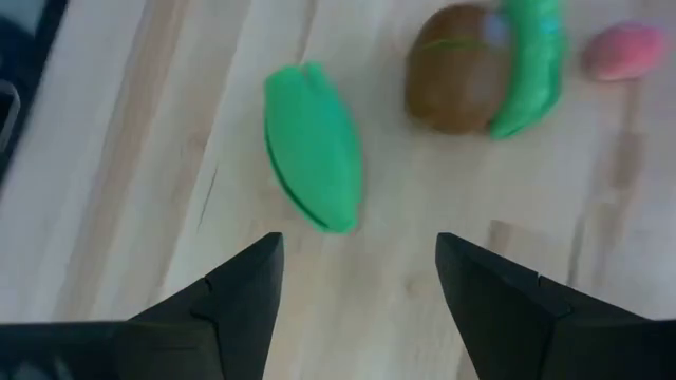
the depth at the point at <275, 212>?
approximately 206 mm
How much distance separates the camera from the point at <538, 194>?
approximately 186 mm
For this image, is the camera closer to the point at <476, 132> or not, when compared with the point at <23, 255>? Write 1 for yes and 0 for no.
1
